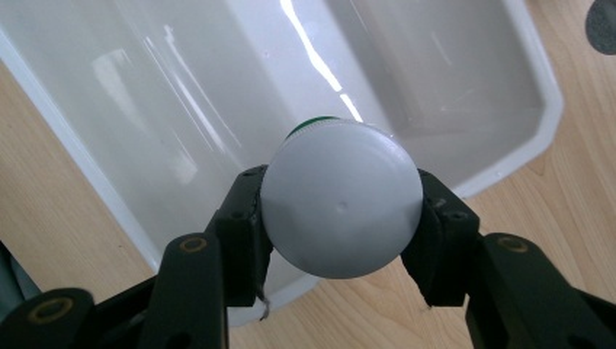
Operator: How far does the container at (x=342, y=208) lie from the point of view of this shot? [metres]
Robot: 0.081
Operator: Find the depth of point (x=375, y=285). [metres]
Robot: 0.272
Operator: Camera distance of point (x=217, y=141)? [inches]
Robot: 9.8
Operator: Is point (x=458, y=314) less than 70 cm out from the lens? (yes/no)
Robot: Yes.
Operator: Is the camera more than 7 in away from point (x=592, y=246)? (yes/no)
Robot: Yes.
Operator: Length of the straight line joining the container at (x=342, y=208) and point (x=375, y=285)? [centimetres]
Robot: 21.6
